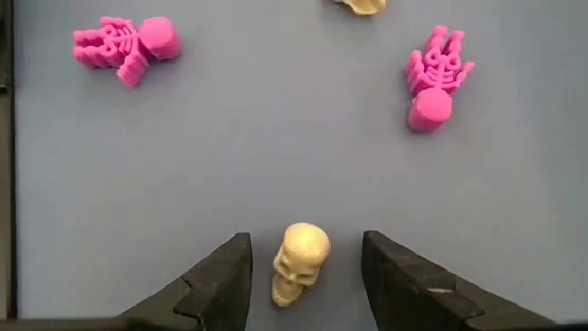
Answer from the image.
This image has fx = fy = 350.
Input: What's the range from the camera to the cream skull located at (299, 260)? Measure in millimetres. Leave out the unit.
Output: 99
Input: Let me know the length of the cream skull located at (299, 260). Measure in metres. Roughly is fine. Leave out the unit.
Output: 0.03
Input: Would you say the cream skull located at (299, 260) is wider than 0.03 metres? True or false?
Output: false
